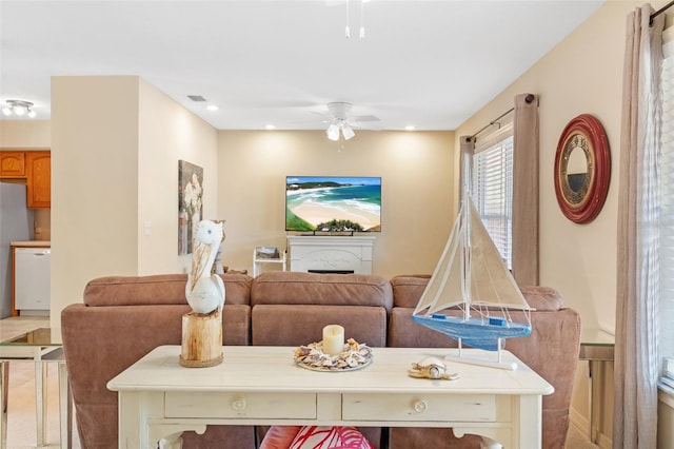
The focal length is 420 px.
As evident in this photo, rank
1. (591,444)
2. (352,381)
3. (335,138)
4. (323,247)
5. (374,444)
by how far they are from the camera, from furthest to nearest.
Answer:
(323,247) → (335,138) → (591,444) → (374,444) → (352,381)

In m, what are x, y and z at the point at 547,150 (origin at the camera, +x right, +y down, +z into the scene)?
(1.62, -0.57, 3.23)

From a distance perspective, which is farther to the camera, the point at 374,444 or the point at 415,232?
the point at 415,232

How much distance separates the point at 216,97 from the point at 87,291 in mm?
3041

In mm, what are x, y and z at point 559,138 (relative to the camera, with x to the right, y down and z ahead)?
(1599, -616, 3002)

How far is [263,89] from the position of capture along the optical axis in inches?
163

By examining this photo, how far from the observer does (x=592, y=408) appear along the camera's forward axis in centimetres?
231

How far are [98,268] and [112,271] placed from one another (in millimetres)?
128

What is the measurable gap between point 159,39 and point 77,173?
61.6 inches

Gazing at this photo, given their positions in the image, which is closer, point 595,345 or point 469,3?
point 595,345

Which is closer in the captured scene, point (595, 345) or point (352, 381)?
point (352, 381)

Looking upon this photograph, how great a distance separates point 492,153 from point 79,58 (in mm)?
4093

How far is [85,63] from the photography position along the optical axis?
11.4ft

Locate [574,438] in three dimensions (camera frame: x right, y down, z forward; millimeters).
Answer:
(1411, 1273, 2484)

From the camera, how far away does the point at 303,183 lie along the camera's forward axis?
6.03m

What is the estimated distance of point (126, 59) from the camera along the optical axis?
133 inches

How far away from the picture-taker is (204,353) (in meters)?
1.49

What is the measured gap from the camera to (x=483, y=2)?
249 cm

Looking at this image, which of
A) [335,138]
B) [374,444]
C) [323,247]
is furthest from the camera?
[323,247]

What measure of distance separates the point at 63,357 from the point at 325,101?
137 inches

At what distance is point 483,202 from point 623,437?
11.2 feet

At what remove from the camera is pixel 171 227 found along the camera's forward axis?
14.5 feet

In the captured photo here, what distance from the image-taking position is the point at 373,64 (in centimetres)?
347
